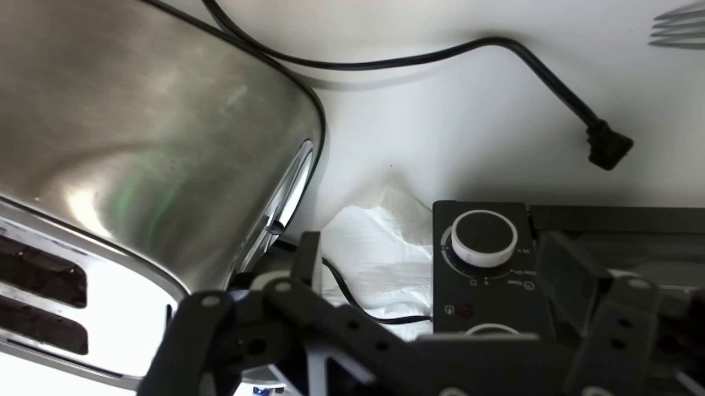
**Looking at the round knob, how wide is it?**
41 mm

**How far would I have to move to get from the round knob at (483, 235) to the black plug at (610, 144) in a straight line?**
103 mm

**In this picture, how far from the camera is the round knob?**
271 mm

